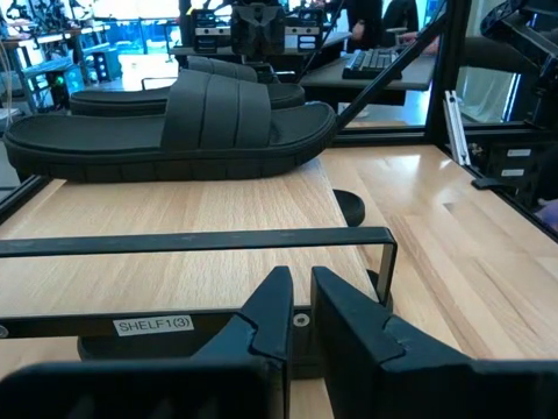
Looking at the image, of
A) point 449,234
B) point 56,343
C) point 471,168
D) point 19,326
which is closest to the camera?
point 19,326

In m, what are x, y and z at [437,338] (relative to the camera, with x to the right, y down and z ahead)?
(0.138, 0.112, 0.330)

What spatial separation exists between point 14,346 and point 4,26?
4259 millimetres

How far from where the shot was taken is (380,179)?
0.620 m

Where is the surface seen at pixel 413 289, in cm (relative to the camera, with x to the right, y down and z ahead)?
(13.6, 8.1, 38.6)

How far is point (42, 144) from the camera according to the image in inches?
10.91

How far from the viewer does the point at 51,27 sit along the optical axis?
373.8 centimetres

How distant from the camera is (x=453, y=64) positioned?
2.231 ft

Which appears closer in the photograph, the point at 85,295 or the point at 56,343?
the point at 85,295

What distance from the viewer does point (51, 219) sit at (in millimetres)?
248

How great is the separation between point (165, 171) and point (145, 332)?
0.147m

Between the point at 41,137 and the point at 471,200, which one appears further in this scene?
the point at 471,200

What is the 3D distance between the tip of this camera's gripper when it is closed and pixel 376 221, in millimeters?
411

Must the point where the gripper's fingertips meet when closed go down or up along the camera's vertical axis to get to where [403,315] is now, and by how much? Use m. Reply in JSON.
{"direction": "down", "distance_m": 0.079}

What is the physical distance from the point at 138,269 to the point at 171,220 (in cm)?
7.1

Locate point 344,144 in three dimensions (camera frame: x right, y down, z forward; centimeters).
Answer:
(13.1, -12.9, 76.2)

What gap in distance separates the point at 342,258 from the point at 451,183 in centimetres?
49.7

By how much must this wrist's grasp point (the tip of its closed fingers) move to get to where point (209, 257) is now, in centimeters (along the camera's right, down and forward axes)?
(-4.0, 0.4, 7.5)

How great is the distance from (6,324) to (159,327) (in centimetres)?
6.4

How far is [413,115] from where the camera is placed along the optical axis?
3.156 feet

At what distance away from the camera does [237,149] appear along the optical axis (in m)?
0.272

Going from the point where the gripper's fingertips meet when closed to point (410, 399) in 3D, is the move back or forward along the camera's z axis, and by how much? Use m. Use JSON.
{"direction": "back", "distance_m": 0.060}

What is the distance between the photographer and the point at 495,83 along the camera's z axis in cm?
324.3

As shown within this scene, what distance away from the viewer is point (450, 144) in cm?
70.6

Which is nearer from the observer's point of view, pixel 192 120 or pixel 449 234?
pixel 192 120

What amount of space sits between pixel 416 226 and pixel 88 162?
15.47 inches

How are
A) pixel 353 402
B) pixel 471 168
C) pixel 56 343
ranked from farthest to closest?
1. pixel 471 168
2. pixel 56 343
3. pixel 353 402
